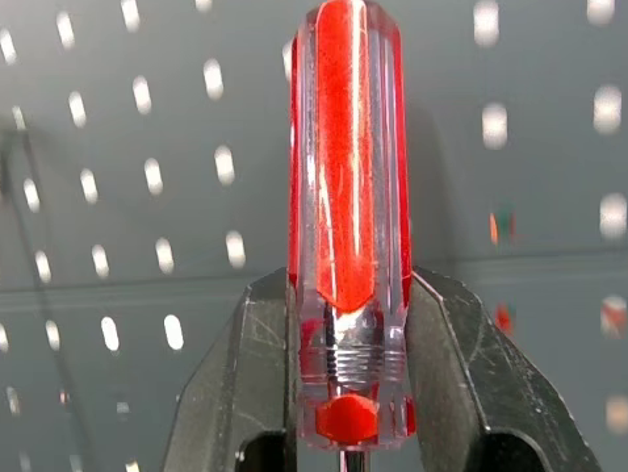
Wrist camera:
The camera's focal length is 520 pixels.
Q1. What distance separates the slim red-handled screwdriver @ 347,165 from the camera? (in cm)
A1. 9.4 cm.

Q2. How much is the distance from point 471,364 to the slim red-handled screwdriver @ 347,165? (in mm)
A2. 42 mm.

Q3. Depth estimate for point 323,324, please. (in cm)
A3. 8.7 cm.

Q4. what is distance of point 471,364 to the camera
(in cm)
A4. 6.8 cm.

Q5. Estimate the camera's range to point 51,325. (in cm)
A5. 18.2 cm.

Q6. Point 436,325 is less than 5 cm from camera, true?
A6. No.

